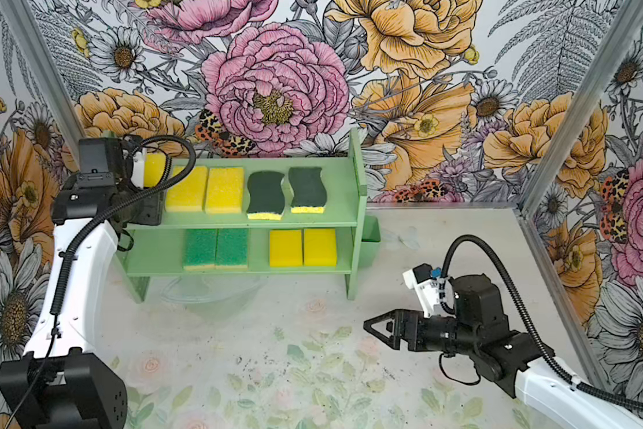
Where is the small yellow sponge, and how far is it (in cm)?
(285, 245), 96.0 cm
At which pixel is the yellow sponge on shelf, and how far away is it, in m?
(320, 245), 0.962 m
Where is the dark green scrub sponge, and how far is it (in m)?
(309, 197), 0.846 m
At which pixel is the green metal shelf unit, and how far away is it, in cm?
(227, 217), 83.4 cm
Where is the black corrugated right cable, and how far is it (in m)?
(447, 271), 0.737 m
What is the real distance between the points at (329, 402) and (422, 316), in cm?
29.1
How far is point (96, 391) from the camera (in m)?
0.447
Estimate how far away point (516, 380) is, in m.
0.581
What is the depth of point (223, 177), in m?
0.885
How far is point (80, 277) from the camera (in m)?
0.502
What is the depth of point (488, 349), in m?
0.616
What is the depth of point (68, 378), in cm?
43.8
